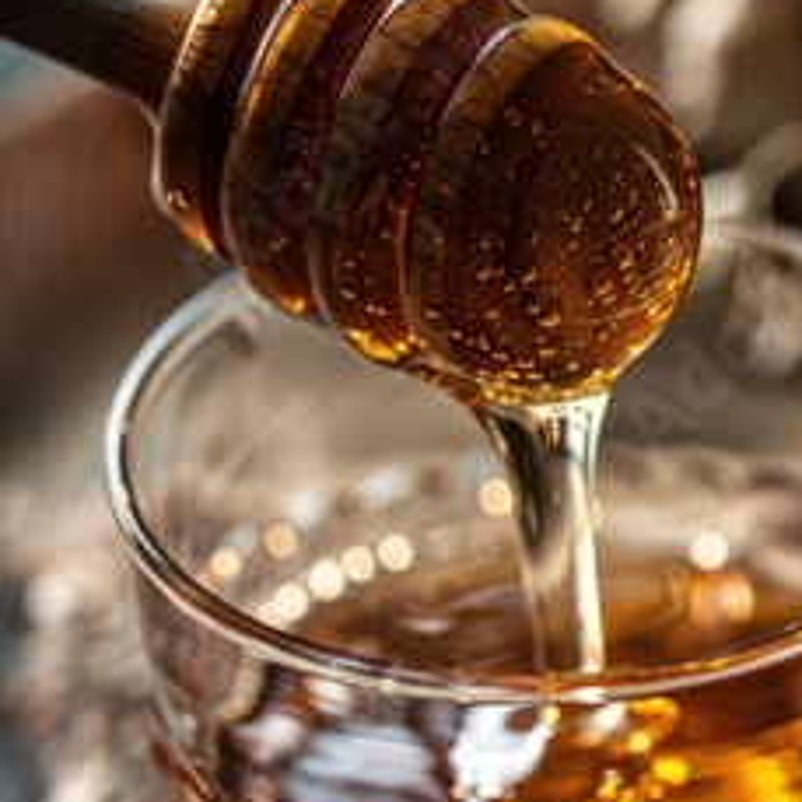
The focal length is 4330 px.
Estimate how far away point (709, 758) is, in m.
0.374
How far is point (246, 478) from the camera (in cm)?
43.2
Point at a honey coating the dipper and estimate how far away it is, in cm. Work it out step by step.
Pixel: (425, 166)
Edge pixels: (187, 33), (670, 306)
Size in pixels = √((670 - 187)² + (306 - 33)²) = 555 px
Physical size ≈ 4.6 cm
Depth = focal length × physical size / size in pixels = 4330 × 4.6 / 555 = 35.9 cm
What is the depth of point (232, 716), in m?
0.385
